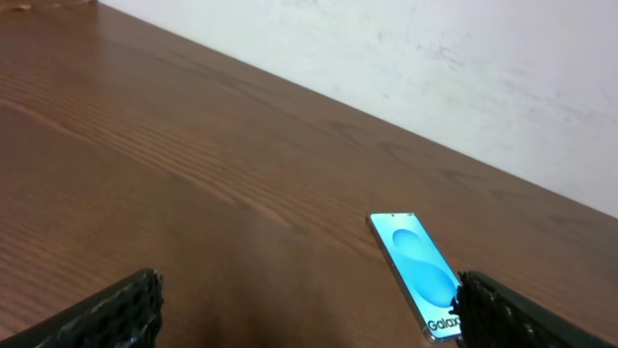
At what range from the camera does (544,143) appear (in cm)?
57.2

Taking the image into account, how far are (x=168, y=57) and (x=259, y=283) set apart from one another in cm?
43.3

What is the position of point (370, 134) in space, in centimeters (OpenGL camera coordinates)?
(10.6, 6.8, -55.1)

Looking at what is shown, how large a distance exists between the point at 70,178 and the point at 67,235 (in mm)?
65

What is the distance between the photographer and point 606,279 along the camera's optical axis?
441 mm

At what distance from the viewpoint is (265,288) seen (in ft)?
0.873

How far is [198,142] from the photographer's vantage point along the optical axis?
15.14 inches

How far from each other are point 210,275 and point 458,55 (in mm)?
505

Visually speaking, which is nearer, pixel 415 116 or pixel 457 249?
pixel 457 249

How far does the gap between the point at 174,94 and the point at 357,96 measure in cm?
31.9

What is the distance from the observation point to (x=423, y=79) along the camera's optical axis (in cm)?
56.0

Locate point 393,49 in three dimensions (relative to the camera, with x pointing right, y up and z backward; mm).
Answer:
(144, 212, -546)

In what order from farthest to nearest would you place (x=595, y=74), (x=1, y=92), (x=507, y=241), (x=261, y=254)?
(x=595, y=74), (x=507, y=241), (x=1, y=92), (x=261, y=254)

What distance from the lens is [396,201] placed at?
0.421 meters

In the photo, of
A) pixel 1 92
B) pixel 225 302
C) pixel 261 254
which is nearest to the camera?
pixel 225 302

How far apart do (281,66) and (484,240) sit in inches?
17.41

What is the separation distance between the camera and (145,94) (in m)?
0.425

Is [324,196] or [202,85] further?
[202,85]

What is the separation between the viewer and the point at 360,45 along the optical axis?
55.3cm

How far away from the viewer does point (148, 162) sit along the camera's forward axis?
1.092 ft

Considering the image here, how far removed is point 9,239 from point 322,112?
0.431 metres

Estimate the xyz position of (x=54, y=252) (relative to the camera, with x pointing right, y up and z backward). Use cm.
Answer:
(-18.7, -5.7, -23.4)

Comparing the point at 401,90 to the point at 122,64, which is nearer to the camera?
the point at 122,64
